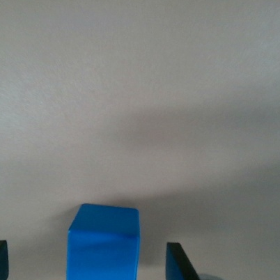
Should the arm shift up or down, in the image from its camera, to be aimed at the blue block seen at (x=103, y=253)?
A) up B) down
Answer:
B
